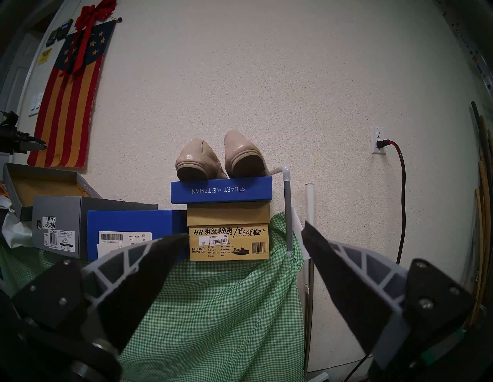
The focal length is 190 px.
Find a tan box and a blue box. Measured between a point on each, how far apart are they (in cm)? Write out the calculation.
Tan box: at (238, 226), depth ≈ 32.4 cm
Blue box: at (238, 188), depth ≈ 29.2 cm
Gap in the image plane ≈ 6.5 cm
Depth gap = 32.4 − 29.2 = 3.2 cm
Straight-line distance = √(gap in the image plane² + depth gap²) = √(6.5² + 3.2²) = 7.2 cm
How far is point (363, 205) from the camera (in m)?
0.668
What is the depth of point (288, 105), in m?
0.676
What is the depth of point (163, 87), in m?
0.667
